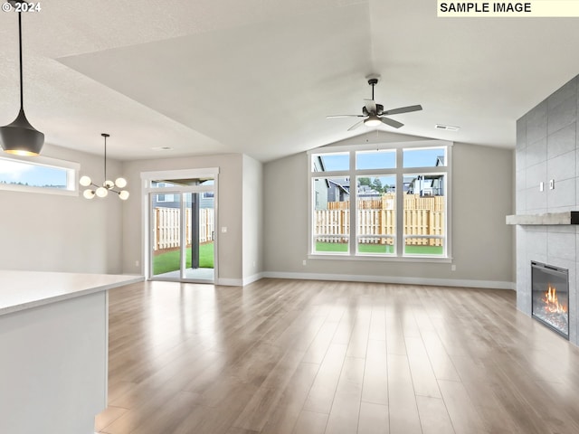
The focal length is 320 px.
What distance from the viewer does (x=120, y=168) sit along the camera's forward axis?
7.57m

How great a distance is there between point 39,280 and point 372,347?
9.72ft

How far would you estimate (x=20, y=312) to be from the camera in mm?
1532

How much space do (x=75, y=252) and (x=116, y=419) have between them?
17.4ft

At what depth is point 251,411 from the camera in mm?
2211

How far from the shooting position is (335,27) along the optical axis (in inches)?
122

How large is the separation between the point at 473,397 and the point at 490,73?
3.35m

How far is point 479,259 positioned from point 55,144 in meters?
8.58

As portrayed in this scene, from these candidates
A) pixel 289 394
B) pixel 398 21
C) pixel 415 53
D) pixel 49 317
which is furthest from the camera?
pixel 415 53

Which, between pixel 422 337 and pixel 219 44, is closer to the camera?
pixel 219 44

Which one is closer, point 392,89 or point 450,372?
point 450,372

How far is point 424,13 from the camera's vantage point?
274 cm

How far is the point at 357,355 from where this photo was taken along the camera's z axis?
10.3 ft

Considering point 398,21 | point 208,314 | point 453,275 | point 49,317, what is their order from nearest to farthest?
point 49,317
point 398,21
point 208,314
point 453,275

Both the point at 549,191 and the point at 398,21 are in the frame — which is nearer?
the point at 398,21

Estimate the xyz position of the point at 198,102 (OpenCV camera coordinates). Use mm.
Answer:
(-1202, -1513, 4199)

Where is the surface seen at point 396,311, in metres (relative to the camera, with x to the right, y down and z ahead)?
(1.60, 1.41, 4.75)

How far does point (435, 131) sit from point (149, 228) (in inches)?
260

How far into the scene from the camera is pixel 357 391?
2.47 m

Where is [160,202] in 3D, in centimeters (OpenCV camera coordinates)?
(-303, -35, 747)

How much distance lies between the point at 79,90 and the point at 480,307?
6283mm

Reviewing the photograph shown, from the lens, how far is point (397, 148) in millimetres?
7164

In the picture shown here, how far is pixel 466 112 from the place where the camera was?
491 cm
